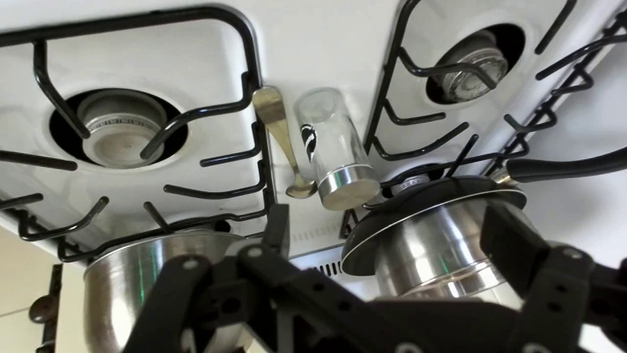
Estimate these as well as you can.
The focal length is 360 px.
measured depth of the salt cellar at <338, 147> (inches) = 11
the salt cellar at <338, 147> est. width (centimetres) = 4
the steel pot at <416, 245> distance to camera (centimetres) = 38
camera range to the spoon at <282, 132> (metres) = 0.32
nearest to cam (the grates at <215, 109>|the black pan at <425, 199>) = grates
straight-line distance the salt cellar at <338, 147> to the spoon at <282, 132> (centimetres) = 6
